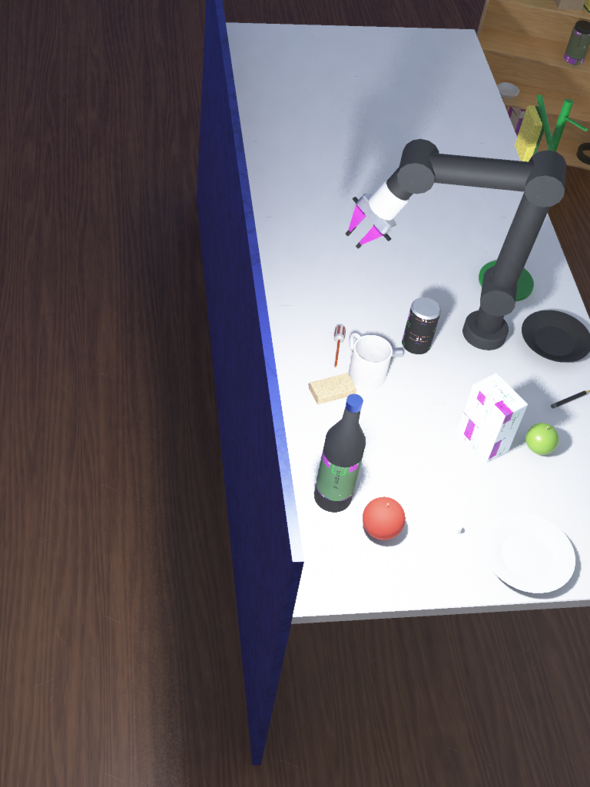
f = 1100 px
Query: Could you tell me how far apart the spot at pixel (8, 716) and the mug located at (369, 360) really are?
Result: 1.16 metres
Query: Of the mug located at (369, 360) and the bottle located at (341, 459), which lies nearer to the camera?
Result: The bottle
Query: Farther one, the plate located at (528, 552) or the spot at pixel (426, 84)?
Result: The spot at pixel (426, 84)
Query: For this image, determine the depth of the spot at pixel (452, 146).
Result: 2.97 metres
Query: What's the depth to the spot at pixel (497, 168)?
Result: 2.17 metres
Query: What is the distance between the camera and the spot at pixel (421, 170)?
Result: 2.21 metres
